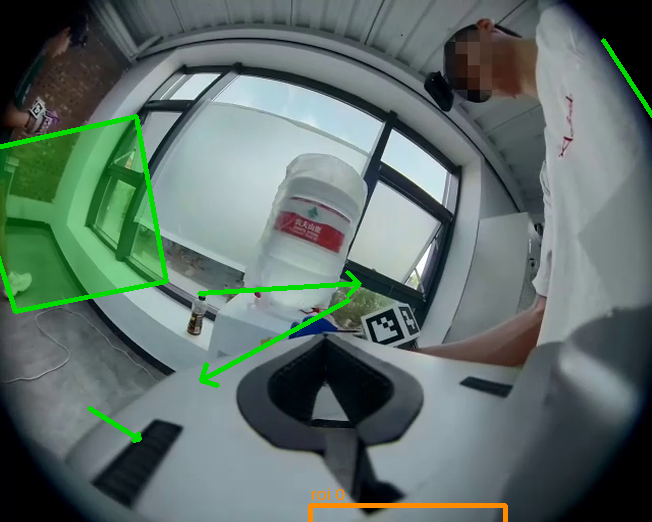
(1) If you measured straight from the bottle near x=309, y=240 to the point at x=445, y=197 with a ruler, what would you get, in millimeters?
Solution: Around 1714 millimetres
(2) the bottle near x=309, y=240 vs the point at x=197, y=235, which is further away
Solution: The point at x=197, y=235
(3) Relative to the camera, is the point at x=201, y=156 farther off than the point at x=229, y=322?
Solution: Yes
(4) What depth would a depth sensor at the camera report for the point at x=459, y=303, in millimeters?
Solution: Around 908 millimetres
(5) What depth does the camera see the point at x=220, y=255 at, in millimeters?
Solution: Around 977 millimetres
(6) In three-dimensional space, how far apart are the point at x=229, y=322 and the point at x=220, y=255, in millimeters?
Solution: Around 872 millimetres
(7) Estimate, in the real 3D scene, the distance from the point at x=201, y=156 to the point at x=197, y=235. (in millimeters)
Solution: Around 652 millimetres
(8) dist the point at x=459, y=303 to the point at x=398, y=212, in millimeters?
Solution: Around 875 millimetres
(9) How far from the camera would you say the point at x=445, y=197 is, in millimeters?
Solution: Around 1311 millimetres
